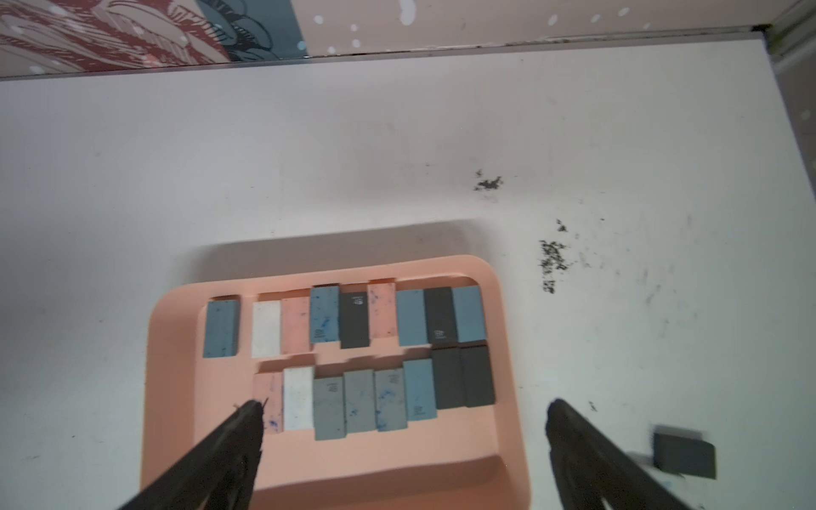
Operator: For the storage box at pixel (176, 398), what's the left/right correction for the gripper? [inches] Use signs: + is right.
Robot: -7.1
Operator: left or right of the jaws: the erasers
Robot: left
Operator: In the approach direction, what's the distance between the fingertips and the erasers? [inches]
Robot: 3.8
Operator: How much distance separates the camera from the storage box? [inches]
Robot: 8.8
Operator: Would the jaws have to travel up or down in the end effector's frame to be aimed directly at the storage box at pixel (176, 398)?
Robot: down
